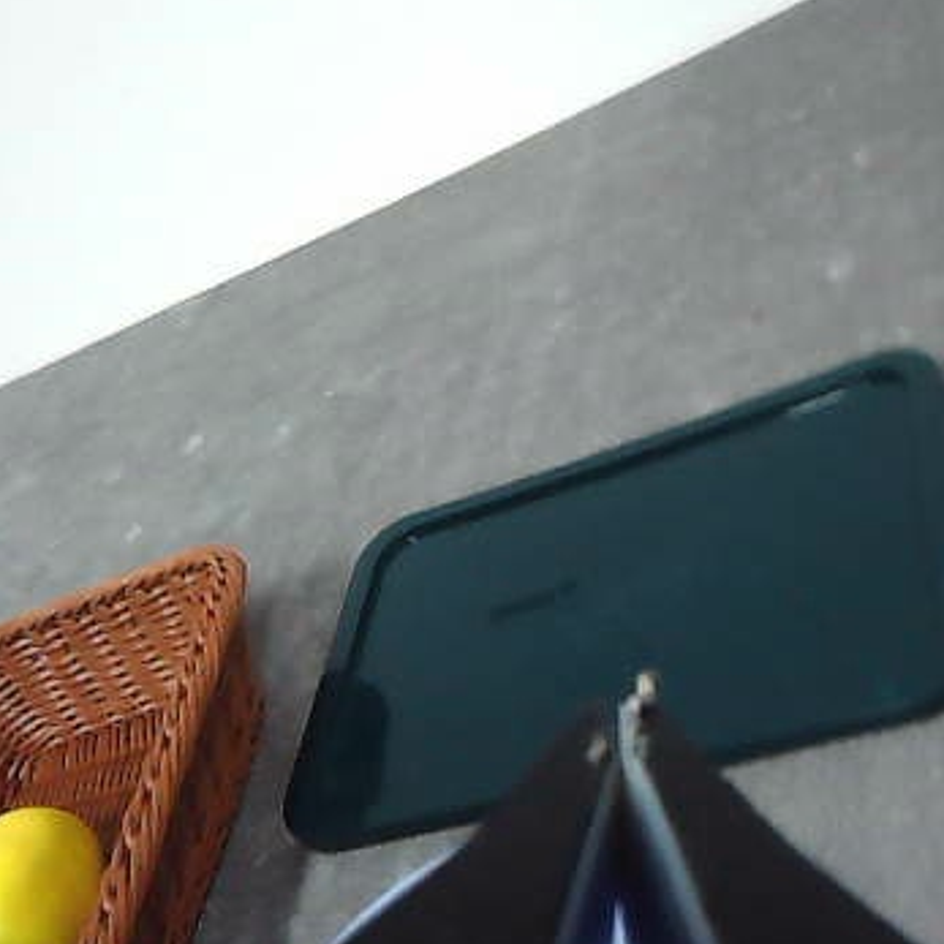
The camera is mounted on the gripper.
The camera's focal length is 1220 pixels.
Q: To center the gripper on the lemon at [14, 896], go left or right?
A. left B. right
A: A
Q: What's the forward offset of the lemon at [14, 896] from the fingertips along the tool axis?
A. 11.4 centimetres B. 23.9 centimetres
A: B
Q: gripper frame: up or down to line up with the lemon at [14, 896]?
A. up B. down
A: B
